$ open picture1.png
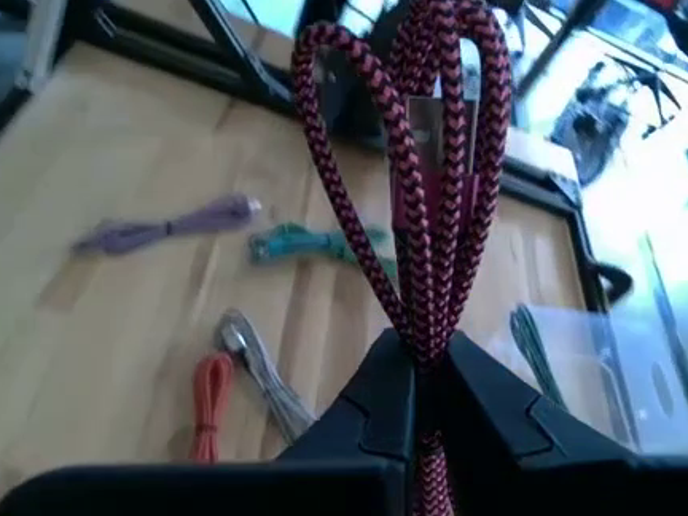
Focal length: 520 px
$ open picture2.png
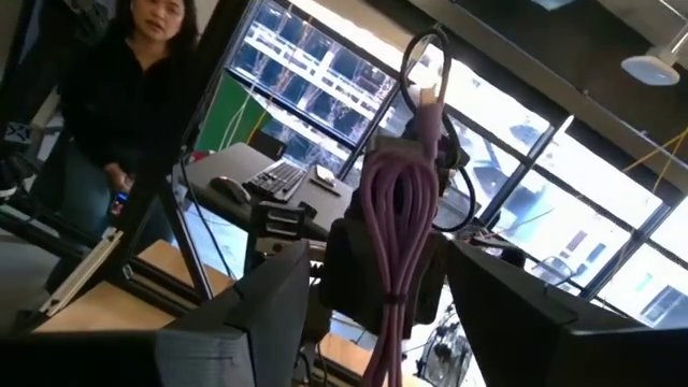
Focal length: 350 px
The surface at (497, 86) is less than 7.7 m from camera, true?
Yes

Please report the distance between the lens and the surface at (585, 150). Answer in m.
3.636 m

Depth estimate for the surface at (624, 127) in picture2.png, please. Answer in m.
3.413 m

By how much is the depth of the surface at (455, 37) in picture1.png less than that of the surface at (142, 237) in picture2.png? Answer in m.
0.557 m

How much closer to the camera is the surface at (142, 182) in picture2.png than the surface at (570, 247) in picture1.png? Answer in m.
0.189 m

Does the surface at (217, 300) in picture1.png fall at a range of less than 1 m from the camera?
Yes

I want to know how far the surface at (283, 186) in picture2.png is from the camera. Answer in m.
1.243 m

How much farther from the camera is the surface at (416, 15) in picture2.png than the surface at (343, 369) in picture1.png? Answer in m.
2.788 m

